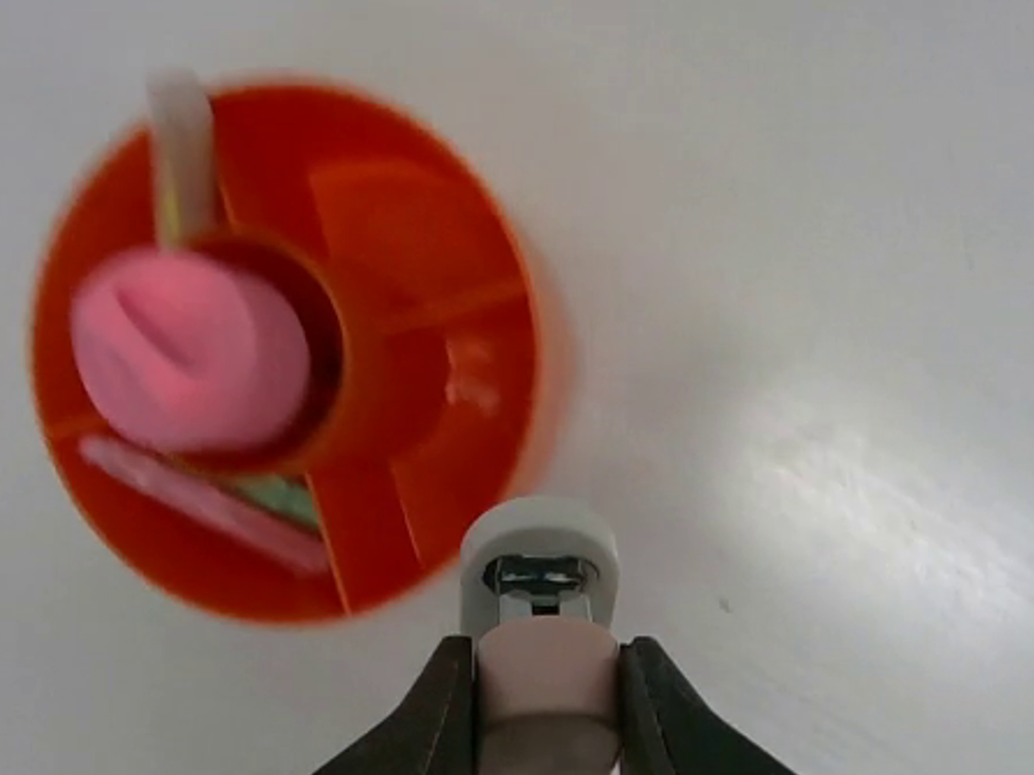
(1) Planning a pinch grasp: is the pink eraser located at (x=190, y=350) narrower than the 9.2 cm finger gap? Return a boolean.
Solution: true
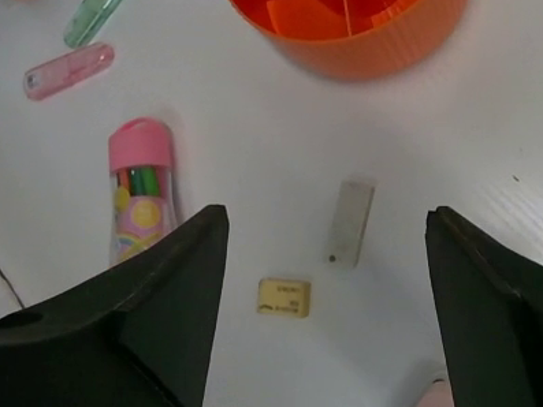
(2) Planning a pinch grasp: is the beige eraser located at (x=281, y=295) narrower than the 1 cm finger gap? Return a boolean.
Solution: false
